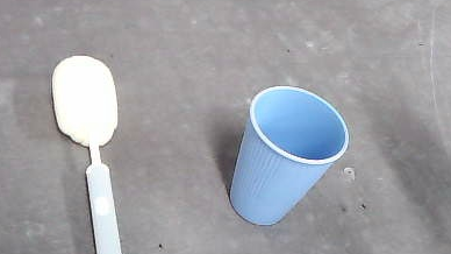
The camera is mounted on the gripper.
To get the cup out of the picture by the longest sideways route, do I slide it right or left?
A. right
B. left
B.
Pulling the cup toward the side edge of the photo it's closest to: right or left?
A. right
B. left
A.
